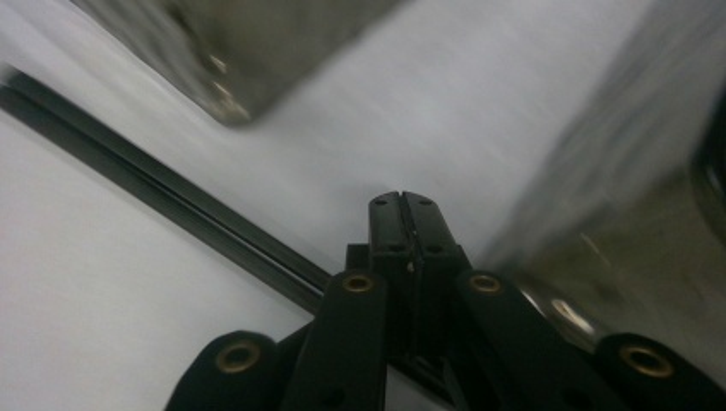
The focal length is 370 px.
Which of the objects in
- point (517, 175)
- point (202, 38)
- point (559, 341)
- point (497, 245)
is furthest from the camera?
point (517, 175)

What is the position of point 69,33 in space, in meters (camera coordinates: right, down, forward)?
(-0.102, -0.060, 0.129)

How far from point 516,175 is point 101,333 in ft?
0.454

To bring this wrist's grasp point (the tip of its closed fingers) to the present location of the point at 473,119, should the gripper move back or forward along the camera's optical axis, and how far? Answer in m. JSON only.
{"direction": "forward", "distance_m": 0.032}

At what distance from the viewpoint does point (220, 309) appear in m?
0.102

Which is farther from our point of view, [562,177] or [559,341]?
[562,177]

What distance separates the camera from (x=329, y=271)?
4.37 inches

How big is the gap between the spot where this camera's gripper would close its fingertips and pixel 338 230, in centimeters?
1.7

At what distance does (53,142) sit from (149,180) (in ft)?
0.103

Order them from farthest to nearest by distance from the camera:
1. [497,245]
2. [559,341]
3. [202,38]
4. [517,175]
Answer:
[517,175] → [497,245] → [202,38] → [559,341]

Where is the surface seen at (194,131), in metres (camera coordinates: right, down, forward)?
(-0.055, -0.024, 0.122)

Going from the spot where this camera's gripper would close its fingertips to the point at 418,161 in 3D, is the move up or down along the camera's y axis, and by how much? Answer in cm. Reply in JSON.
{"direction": "up", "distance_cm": 2.2}

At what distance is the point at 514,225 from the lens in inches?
4.91

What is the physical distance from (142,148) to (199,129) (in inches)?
0.70

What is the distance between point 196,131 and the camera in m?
0.122

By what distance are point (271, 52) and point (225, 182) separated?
4.2cm

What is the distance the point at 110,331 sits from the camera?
9.5 cm

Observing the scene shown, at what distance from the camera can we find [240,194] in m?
0.116

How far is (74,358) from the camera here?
0.092 metres

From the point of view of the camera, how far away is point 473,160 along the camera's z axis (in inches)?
5.40

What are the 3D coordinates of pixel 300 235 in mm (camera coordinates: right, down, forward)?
(-19, 9, 114)

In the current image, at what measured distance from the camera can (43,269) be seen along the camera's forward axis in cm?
9.8

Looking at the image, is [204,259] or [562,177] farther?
[562,177]

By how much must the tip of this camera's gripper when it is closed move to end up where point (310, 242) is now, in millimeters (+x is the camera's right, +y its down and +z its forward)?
(-25, 5, 1)

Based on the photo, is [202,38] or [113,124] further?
[113,124]

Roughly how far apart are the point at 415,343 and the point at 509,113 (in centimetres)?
10.9

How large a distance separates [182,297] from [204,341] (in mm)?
14
